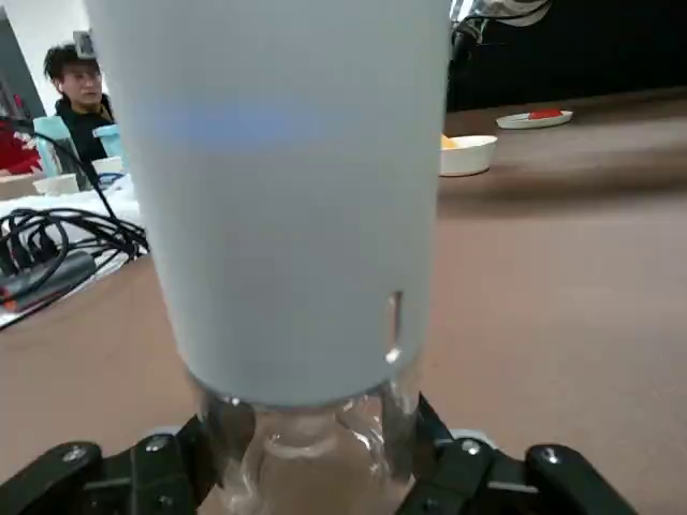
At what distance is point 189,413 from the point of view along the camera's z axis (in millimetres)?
235

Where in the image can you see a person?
(74, 85)

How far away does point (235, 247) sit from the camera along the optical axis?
2.79 inches

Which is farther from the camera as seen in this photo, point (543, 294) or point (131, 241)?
point (131, 241)

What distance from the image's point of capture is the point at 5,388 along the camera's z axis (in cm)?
28.6

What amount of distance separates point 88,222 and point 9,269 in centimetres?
9.1

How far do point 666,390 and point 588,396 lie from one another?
0.118ft

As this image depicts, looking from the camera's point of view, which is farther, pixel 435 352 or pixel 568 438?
pixel 435 352

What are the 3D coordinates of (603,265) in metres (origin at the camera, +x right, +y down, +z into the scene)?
(0.203, 0.002, 0.325)

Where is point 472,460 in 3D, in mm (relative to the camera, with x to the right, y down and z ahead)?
(30, 46, 97)

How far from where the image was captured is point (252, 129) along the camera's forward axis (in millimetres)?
61

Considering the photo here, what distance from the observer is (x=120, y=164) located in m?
1.048

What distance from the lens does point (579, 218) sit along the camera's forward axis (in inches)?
16.70

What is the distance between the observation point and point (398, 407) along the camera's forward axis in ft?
0.349

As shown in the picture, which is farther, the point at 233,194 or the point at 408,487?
the point at 408,487

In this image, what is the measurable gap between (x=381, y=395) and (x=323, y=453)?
2.1cm

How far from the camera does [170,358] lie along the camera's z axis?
0.952 feet

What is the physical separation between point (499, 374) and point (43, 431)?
26.1 centimetres
